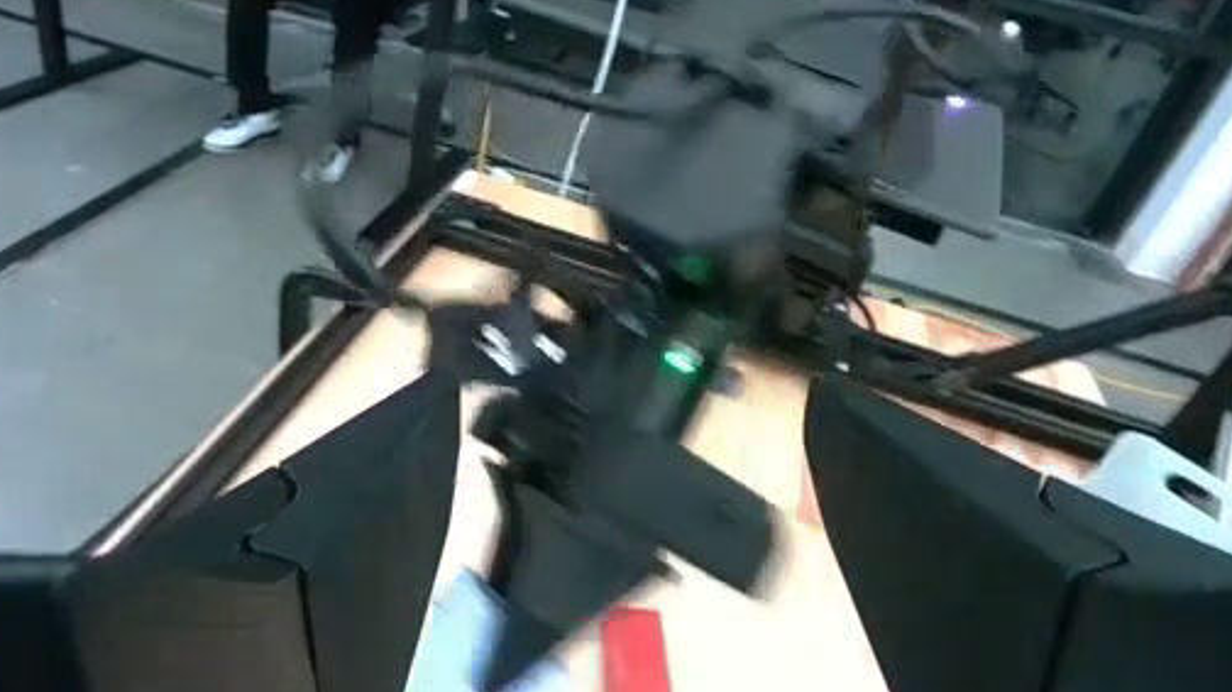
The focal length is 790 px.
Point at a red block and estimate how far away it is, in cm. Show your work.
Pixel: (634, 629)
Edges: (602, 654), (663, 654)
Apparent span = 663 - 602 = 61 px
True span ~ 3.7 cm
Depth = focal length * true span / apparent span = 790 * 3.7 / 61 = 47.9 cm
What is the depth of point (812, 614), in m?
0.533
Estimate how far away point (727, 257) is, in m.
0.251
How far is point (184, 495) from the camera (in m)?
0.493
